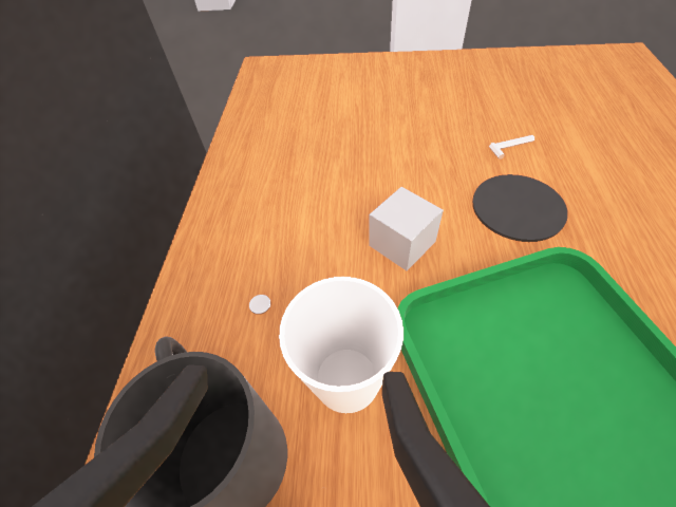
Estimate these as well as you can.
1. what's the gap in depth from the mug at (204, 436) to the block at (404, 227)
5.3 centimeters
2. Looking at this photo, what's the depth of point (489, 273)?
34.2 centimeters
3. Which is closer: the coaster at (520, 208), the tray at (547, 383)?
the tray
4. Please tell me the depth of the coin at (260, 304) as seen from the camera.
35.6 centimeters
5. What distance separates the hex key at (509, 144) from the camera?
46.8 centimeters
